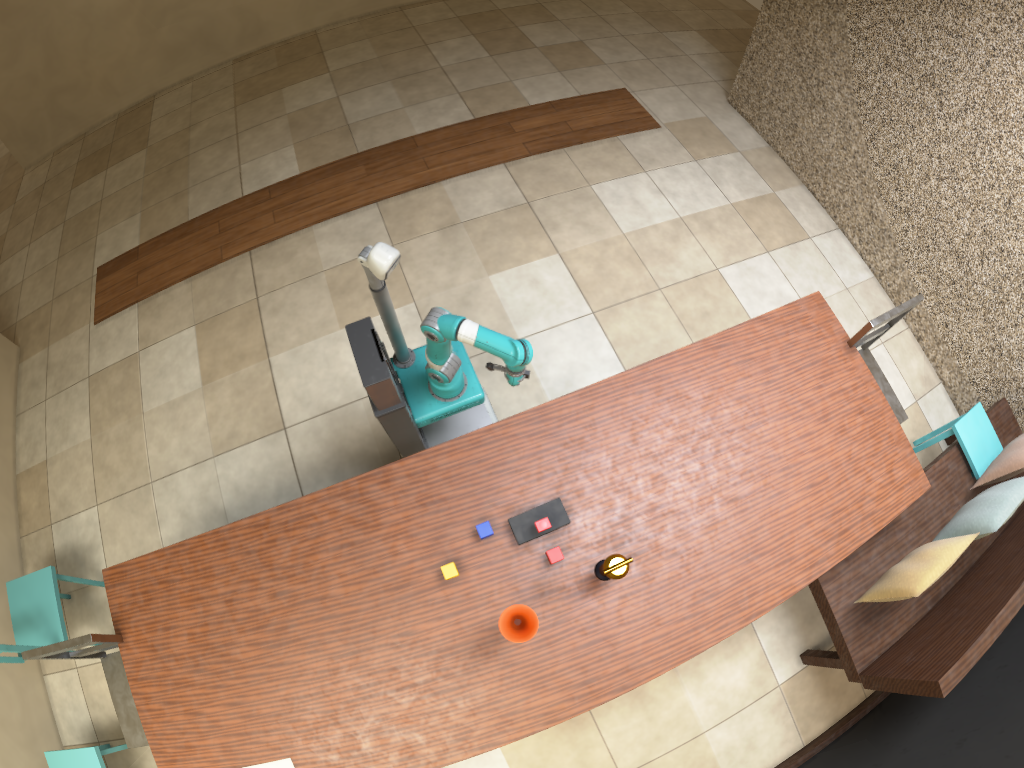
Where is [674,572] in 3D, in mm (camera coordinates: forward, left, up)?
(1580, -529, -613)

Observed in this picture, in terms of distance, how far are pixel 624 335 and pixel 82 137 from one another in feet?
18.584

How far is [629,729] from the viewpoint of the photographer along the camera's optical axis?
203.4 cm

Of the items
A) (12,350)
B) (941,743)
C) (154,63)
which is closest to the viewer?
(941,743)

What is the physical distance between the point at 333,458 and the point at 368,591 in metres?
1.129

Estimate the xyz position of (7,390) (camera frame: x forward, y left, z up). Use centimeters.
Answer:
(251.5, 359.7, -4.6)

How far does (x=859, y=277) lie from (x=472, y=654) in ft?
11.232

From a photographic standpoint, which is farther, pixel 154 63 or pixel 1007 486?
pixel 154 63

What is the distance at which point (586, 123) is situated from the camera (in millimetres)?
3549

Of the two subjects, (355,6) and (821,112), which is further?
(355,6)

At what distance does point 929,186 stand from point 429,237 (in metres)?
3.183

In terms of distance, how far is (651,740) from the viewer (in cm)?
200.8

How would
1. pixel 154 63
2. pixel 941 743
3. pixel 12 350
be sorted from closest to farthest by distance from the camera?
1. pixel 941 743
2. pixel 12 350
3. pixel 154 63

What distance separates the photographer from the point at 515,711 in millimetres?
1400

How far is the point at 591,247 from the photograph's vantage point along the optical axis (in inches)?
121.45

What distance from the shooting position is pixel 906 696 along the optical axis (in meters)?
1.815

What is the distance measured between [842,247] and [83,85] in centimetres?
689.9

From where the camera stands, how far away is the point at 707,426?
5.848ft

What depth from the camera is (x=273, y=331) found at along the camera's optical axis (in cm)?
282.4

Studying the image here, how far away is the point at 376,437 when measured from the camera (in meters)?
2.588

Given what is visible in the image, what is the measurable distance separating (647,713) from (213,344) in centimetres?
308.4

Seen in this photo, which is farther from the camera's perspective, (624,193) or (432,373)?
(624,193)

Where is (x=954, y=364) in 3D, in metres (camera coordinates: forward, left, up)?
(2.625, -2.945, 0.130)
